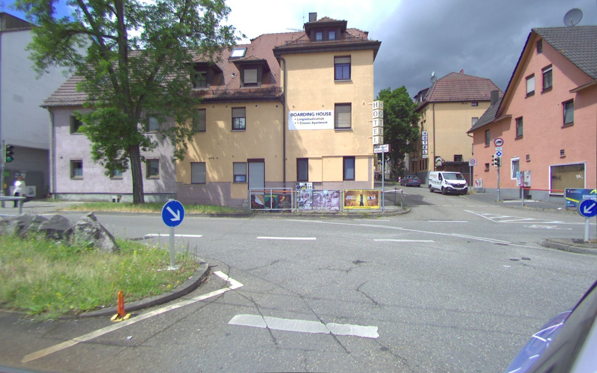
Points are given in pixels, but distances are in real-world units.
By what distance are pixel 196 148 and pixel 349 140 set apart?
866cm

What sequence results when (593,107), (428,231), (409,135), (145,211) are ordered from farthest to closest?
(409,135)
(593,107)
(145,211)
(428,231)

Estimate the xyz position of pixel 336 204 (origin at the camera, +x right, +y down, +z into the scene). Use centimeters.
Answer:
(189, 90, 1374)

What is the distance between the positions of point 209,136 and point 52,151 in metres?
10.0

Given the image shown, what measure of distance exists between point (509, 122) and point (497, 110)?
3.46 meters

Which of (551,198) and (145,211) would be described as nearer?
(145,211)

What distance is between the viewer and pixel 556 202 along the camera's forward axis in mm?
18081

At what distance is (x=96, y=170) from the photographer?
18633 mm

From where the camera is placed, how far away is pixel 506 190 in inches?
952

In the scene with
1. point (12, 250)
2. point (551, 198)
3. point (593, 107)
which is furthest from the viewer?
point (551, 198)

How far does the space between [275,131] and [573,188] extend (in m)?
15.3

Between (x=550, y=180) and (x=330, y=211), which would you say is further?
(x=550, y=180)

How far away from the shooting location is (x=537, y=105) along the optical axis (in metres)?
20.4

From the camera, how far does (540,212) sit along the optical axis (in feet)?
48.5

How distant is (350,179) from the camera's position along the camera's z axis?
16.9 m

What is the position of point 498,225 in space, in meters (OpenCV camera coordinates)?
(6.93, 1.40, 10.48)

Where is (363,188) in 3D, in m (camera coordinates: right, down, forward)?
(3.74, 0.28, 16.77)

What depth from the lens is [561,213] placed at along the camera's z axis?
47.2 feet

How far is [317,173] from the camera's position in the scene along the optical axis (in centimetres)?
1708

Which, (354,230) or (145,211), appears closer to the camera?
(354,230)

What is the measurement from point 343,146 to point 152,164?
11.4 m

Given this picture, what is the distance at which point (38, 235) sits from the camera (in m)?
5.62

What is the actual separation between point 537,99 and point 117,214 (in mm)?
25576
